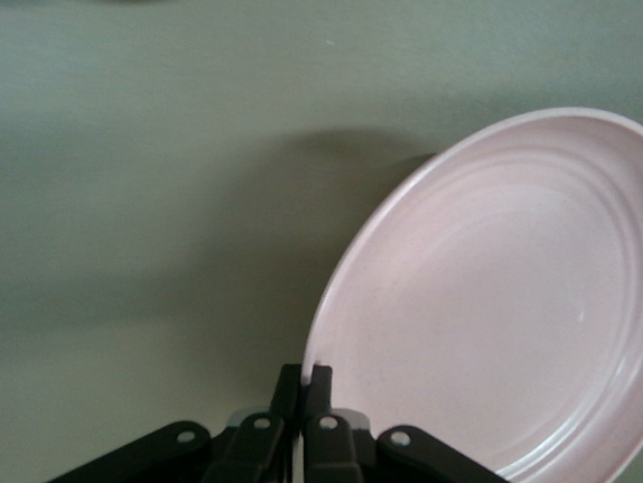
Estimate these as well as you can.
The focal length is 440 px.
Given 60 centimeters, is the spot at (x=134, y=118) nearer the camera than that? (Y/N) Y
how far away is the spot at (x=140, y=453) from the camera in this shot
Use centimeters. The depth is 10.4 centimeters.
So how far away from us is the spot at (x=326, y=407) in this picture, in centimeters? I'd say 13.1 centimeters.
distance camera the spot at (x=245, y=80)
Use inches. It's about 9.7 inches away.
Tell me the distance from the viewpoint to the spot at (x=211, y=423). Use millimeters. About 316 millimeters.
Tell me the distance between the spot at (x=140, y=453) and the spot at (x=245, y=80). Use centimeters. I'd say 20.1 centimeters.
